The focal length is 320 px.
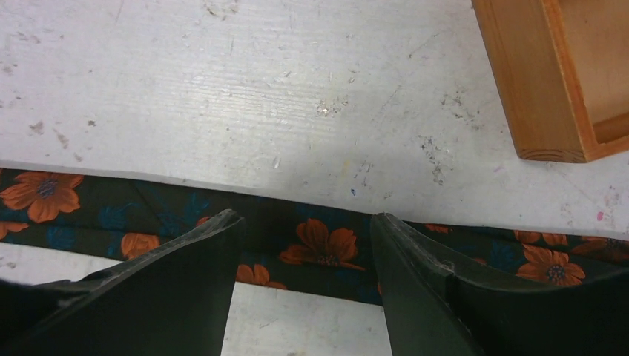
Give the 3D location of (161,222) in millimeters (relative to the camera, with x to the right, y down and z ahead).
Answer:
(-89, 27, 189)

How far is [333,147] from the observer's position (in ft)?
0.621

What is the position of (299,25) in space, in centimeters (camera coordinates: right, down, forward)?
(-0.7, -8.7, 18.3)

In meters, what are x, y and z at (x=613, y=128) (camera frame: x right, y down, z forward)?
(0.151, -0.025, 0.159)

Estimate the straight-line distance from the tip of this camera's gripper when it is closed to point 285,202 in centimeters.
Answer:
4.0

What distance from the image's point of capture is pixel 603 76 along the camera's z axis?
18.0cm

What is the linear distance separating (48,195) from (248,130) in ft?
0.395

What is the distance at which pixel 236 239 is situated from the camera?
14.1 centimetres

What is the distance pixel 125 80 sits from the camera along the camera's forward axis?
0.614 feet

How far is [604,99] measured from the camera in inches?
7.15

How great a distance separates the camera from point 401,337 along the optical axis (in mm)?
103

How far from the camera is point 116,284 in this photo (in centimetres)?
6.2

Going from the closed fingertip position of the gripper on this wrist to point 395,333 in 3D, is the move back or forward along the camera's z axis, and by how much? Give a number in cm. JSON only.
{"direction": "back", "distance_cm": 4.0}

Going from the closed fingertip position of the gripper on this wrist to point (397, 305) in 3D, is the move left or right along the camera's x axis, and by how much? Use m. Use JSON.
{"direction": "right", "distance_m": 0.031}

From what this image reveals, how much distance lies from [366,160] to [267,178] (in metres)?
0.059

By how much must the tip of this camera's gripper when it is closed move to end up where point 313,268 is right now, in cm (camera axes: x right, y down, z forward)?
(0.4, 3.6, 4.2)

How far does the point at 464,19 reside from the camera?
0.595ft

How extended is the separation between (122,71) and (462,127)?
0.201 m

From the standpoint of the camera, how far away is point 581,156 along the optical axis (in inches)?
5.58

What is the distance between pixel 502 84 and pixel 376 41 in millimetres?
75

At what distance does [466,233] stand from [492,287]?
14.0 cm

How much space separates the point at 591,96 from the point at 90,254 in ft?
1.012
